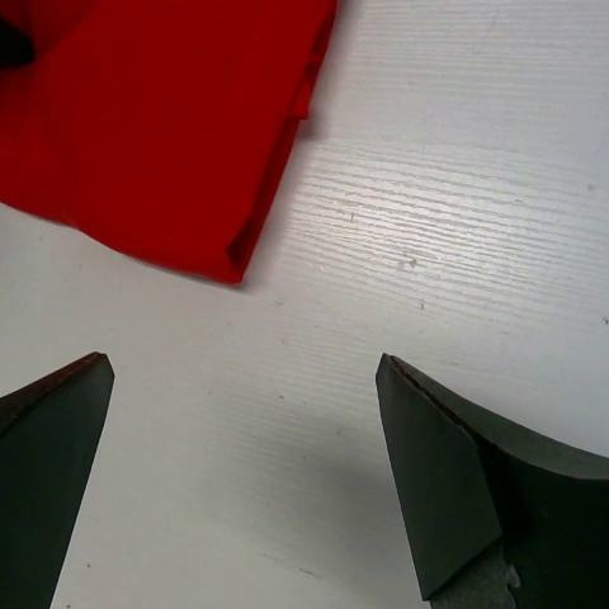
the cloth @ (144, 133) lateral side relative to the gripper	left
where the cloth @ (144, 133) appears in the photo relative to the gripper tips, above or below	above
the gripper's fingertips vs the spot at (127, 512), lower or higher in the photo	higher
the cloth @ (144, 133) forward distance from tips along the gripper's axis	19.1 centimeters
